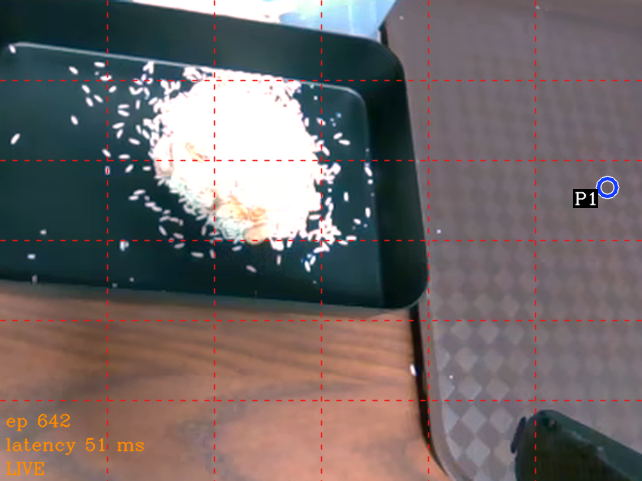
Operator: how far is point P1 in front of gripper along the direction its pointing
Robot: The forward offset of point P1 from the gripper's fingertips along the approach axis is 12.8in.
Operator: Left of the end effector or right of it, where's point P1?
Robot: The side of the gripper that point P1 is on is the right.
